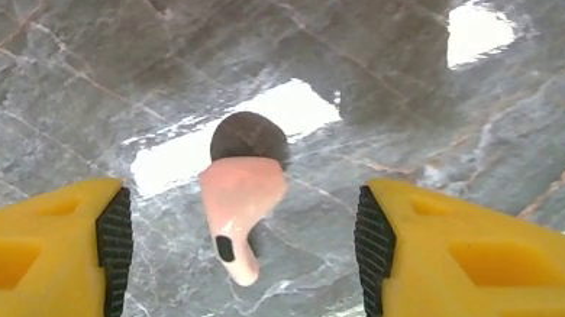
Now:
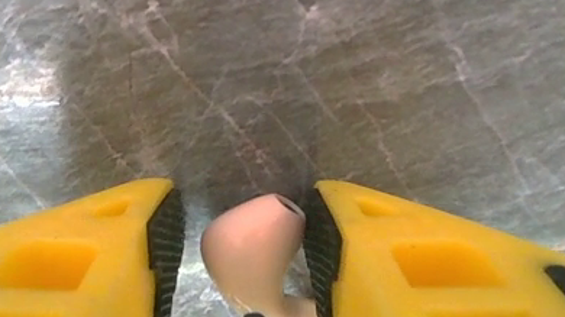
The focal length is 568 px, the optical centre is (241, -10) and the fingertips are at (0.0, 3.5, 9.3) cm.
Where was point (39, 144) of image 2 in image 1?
[35, 169]
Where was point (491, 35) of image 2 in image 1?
out of view
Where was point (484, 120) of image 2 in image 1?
[338, 53]
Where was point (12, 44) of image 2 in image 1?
out of view
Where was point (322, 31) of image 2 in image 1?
[181, 25]
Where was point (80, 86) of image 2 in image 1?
[42, 118]
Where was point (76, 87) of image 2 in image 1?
[40, 120]
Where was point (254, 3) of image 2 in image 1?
[126, 21]
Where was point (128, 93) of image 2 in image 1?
[74, 113]
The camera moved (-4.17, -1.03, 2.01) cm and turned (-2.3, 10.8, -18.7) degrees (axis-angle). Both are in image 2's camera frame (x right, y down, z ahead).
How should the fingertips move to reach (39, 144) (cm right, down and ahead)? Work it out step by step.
Same point in image 1: (35, 169)
Lens distortion: small
Without the rotation = (35, 169) rotated by (2.3, -10.8, 18.7) degrees = (-141, 61)
Parallax in x = -141 - 39 = -180 px
Pixels from centre = -141 - 241 = -382 px
Depth = (focal length * move right - pixels from centre * move ahead) / parallax = (568 * (-4.17) - (-382) * 2.01) / (-180) = (-2368.56 - (-767.82)) / (-180) = -1600.74 / (-180) = 8.9 cm
Right of the camera = (x - centre x) * depth / focal length = (39 - 241) * 8.9 / 568 = -3.2 cm
Down from the camera = (y - centre y) * depth / focal length = (144 - (-10)) * 8.9 / 568 = 2.4 cm
From the fingertips = (right, down, depth) - fingertips = (-3.2, 2.4, 8.9) - (0.0, 3.5, 9.3) = (-3.2, -1.1, -0.4) cm
Is that point where the fingertips would close? maybe
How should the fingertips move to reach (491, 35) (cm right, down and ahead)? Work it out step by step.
Same point in image 1: out of view, so can't triangulate
Estimated depth ~ 7.9 cm
Right of the camera = (x - centre x) * depth / focal length = (491 - 241) * 7.9 / 568 = 3.5 cm
Down from the camera = (y - centre y) * depth / focal length = (35 - (-10)) * 7.9 / 568 = 0.6 cm
From the fingertips = (right, down, depth) - fingertips = (3.5, 0.6, 7.9) - (0.0, 3.5, 9.3) = (3.5, -2.9, -1.4) cm
Is that point where the fingertips would close? no
